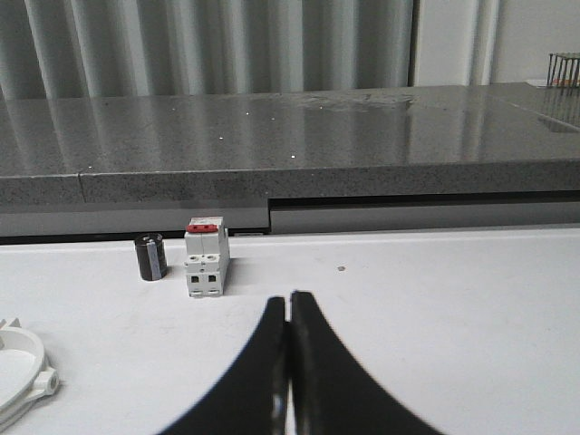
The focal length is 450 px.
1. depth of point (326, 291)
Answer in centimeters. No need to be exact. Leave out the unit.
47
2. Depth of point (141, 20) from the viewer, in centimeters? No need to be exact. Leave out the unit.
102
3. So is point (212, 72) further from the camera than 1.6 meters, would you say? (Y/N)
N
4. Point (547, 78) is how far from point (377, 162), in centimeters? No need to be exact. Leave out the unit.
68
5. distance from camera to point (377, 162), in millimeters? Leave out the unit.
544
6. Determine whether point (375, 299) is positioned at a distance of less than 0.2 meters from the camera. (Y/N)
N
